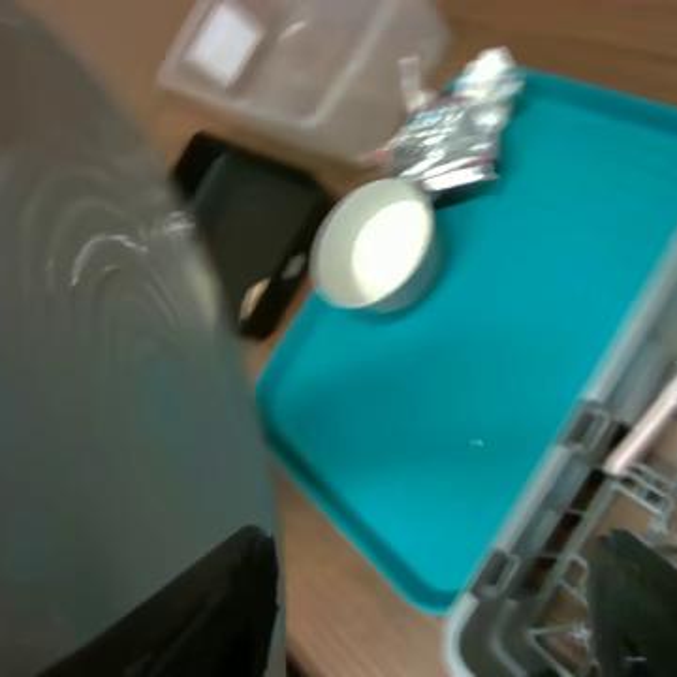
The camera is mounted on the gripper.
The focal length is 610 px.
### How far is the teal tray near (418, 397) displaced sideways from the gripper fingers?
left: 0.5 inches

### Moving forward 40 inches along where it's aimed, does the hand stay short of the teal tray near (418, 397)?
no

